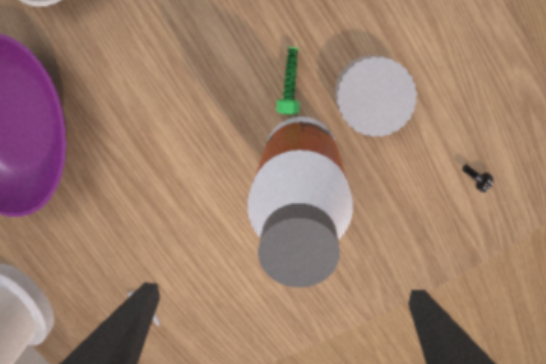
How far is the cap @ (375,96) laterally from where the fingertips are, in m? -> I'd say 0.052 m right.
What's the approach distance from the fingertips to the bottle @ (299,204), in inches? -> About 1.3 in.
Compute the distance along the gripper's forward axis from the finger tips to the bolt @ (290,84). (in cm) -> That'd be 14.2 cm.
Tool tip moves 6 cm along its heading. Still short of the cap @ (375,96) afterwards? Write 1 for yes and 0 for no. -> 1
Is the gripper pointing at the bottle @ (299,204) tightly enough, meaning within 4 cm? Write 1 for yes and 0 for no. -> 1
